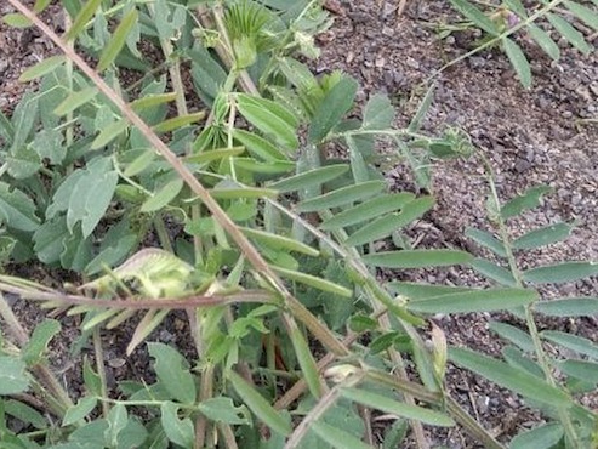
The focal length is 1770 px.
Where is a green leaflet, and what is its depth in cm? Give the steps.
Position in the image: (476, 301)
Opposite edges: (406, 307), (539, 295)
Apparent size = √((539 − 406)² + (307 − 295)²) = 134 px
Actual size ≈ 2.8 cm
Depth = focal length × actual size / apparent size = 1770 × 2.8 / 134 = 37.0 cm
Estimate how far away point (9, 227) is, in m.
0.416
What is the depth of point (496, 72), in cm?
47.2
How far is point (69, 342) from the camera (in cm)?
41.4
